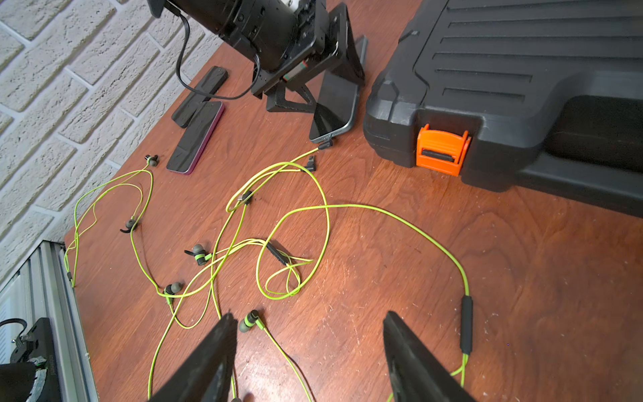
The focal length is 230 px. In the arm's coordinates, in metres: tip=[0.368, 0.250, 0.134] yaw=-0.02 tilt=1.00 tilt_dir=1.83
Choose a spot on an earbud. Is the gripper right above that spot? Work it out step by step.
Earbud: pixel (258, 321)
Going straight down, the gripper lands at: (366, 325)
Offset right in the image ≈ -0.105 m
Offset up in the image ≈ 0.002 m
Image right, in the arm's axes = (cos(yaw), sin(yaw)) = (cos(-0.02), sin(-0.02)) = (1.000, -0.020)
Image up, in the arm's axes = (-sin(yaw), cos(yaw)) = (0.020, 1.000)
Move = offset right × image right + offset up × image up = -0.105 × (1.000, -0.020) + 0.002 × (0.020, 1.000) = (-0.105, 0.004) m
New position = tip + move = (0.368, 0.250) + (-0.105, 0.004) = (0.263, 0.254) m
Length of the move = √((-0.105)² + 0.004²) = 0.105 m
Lined up (within 0.02 m)? 0.105 ≥ 0.02, so no
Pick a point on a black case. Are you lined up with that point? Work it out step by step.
Black case: pixel (487, 69)
Going straight down, the gripper lands at: (366, 325)
Offset right in the image ≈ 0.115 m
Offset up in the image ≈ 0.149 m
Image right, in the arm's axes = (cos(yaw), sin(yaw)) = (cos(-0.02), sin(-0.02)) = (1.000, -0.020)
Image up, in the arm's axes = (-sin(yaw), cos(yaw)) = (0.020, 1.000)
Move = offset right × image right + offset up × image up = 0.115 × (1.000, -0.020) + 0.149 × (0.020, 1.000) = (0.118, 0.147) m
New position = tip + move = (0.368, 0.250) + (0.118, 0.147) = (0.486, 0.397) m
Length of the move = √(0.118² + 0.147²) = 0.189 m
Lined up (within 0.02 m)? 0.189 ≥ 0.02, so no
